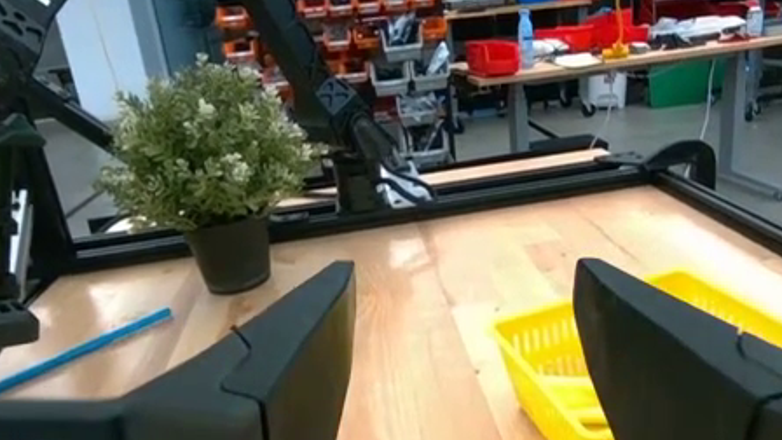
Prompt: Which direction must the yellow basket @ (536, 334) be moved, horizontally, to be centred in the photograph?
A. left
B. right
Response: A

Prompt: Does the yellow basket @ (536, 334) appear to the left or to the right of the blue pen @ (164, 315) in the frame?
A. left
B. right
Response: B

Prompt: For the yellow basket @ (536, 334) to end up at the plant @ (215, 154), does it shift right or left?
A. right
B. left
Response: B

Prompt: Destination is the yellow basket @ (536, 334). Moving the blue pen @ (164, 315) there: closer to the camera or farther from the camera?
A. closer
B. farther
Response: A

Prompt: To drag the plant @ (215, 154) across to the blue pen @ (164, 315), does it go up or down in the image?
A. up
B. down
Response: B

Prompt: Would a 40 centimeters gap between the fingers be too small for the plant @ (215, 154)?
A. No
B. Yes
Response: A

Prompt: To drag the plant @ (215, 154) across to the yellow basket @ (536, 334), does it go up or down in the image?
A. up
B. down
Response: B

